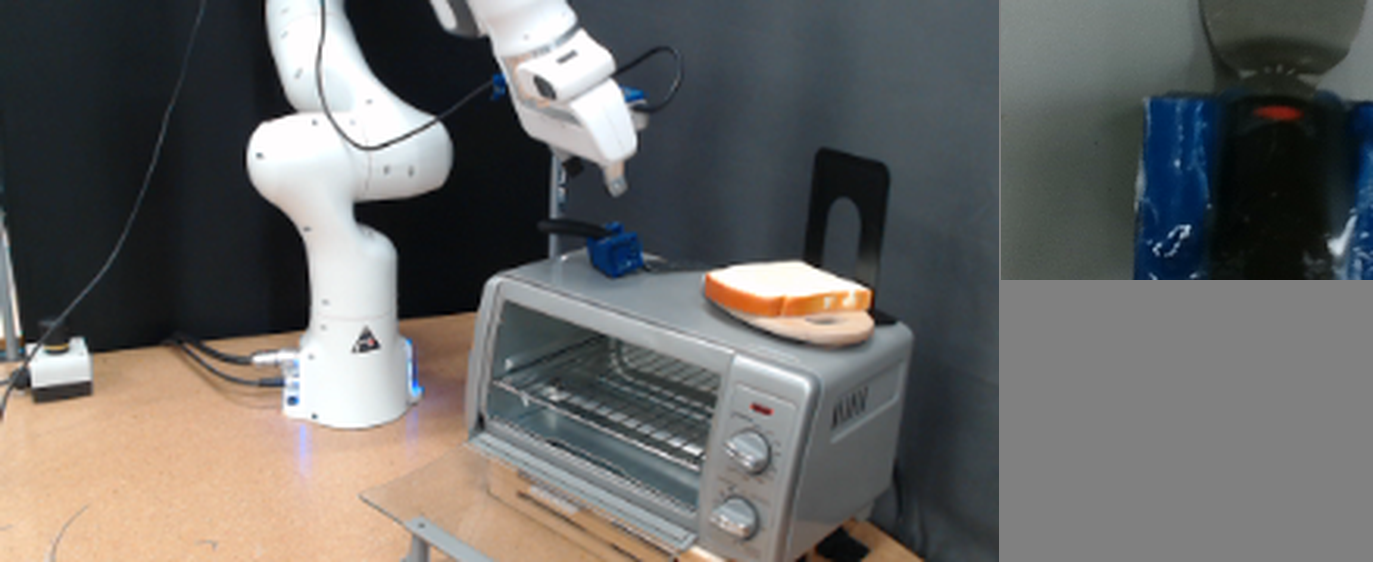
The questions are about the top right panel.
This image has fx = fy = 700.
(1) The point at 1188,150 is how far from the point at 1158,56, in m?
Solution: 0.059 m
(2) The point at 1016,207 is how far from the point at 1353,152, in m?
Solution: 0.086 m
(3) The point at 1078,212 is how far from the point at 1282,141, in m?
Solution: 0.062 m
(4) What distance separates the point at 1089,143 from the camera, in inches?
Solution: 6.9 in
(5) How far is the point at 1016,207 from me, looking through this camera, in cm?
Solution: 17.3 cm
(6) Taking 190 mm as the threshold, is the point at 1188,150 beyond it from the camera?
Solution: no
